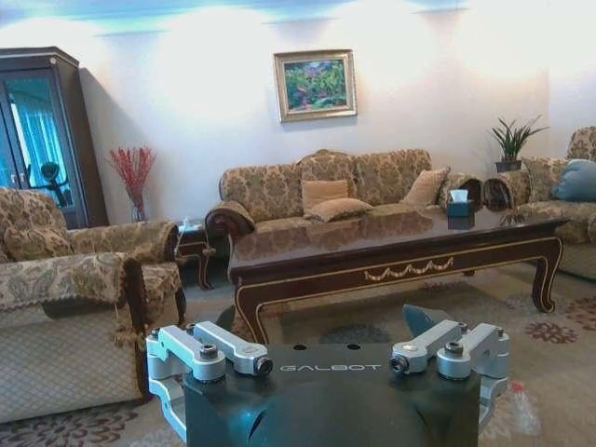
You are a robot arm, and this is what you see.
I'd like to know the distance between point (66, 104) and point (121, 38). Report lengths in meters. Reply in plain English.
About 0.85 m, straight-line.
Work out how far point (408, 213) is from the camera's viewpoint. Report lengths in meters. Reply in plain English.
Looks like 2.48 m.
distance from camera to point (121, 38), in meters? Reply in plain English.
It's 3.38 m away.
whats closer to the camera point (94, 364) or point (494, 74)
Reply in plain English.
Point (94, 364) is closer.
